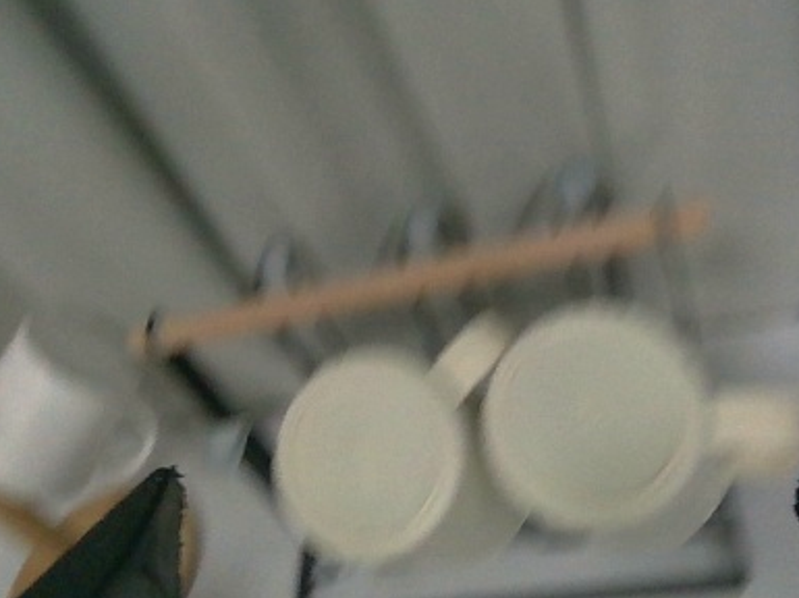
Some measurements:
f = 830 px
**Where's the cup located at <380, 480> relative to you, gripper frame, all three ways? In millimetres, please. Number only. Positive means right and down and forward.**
(-11, 116, 123)

